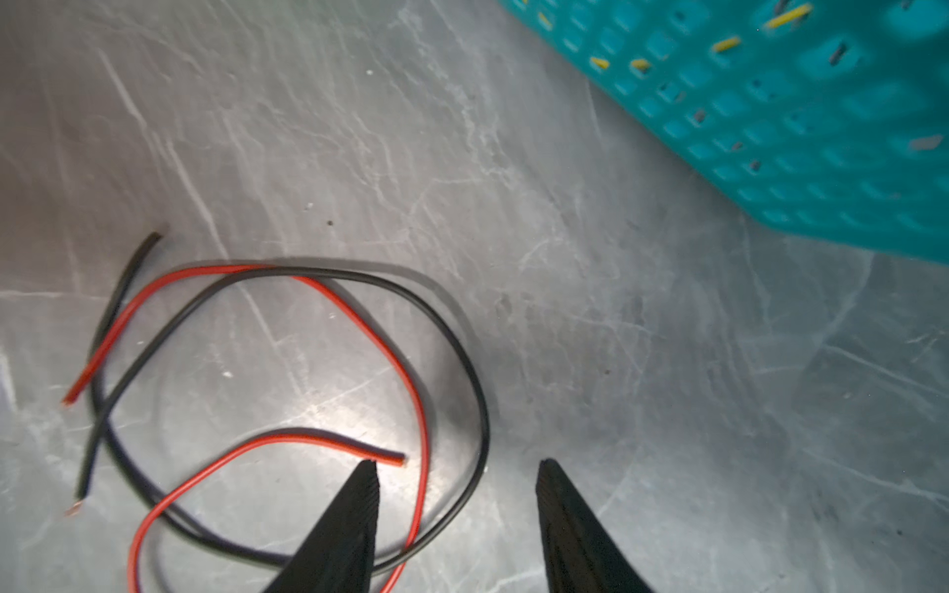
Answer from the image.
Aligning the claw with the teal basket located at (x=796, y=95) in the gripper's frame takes 7 cm to the right and 9 cm up.
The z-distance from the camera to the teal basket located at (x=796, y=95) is 7 cm.
